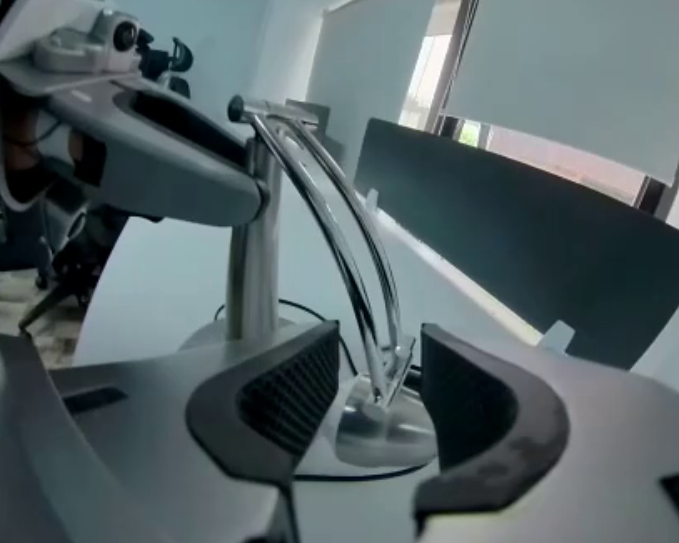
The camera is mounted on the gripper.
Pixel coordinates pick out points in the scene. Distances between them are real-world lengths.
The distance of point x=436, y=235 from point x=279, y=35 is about 193.2 cm.
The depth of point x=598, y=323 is 25.8 cm.
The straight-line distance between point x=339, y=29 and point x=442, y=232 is 156.6 cm.
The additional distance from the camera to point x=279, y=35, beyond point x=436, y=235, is 82.2 cm.
